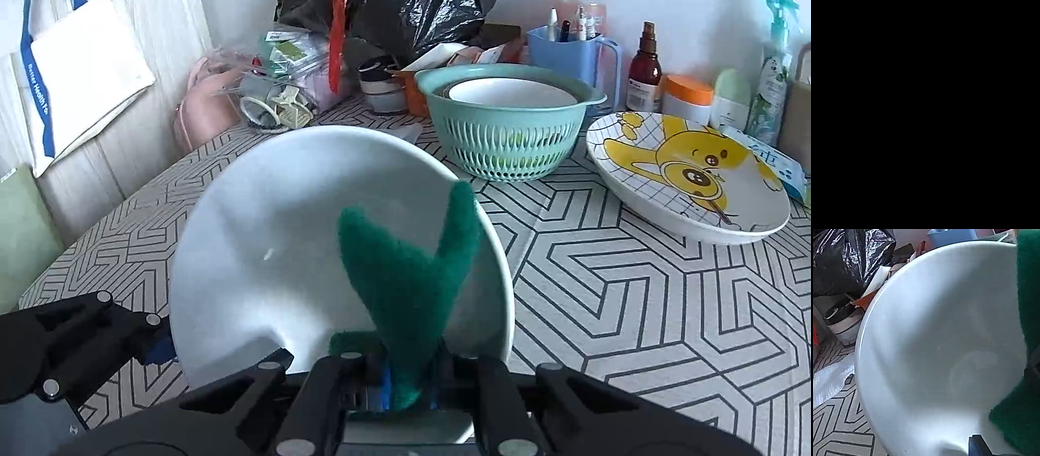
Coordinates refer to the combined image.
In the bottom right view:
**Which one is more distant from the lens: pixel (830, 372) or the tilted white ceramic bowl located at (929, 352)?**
Checking pixel (830, 372) against the tilted white ceramic bowl located at (929, 352), the farther from the camera turns out to be pixel (830, 372).

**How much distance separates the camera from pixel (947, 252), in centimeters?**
The camera is separated from pixel (947, 252) by 15.9 cm.

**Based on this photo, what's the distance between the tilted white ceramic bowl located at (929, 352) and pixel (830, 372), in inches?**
The Euclidean distance from the tilted white ceramic bowl located at (929, 352) to pixel (830, 372) measures 11.7 in.

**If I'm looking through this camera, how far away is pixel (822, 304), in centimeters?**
Pixel (822, 304) lies at roughly 49.8 cm from the camera.

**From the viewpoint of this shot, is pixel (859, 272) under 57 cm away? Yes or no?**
yes

